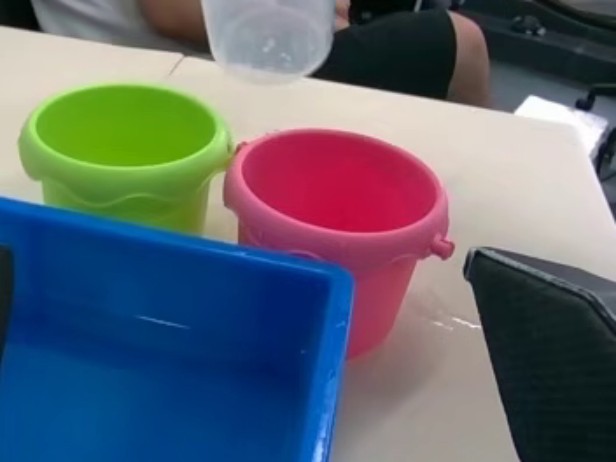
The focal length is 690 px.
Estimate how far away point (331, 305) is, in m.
0.291
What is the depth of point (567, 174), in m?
0.589
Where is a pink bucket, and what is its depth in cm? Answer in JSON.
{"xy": [331, 195], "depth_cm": 40.4}
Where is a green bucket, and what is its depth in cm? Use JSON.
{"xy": [144, 140], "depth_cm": 43.8}
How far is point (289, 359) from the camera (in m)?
0.324
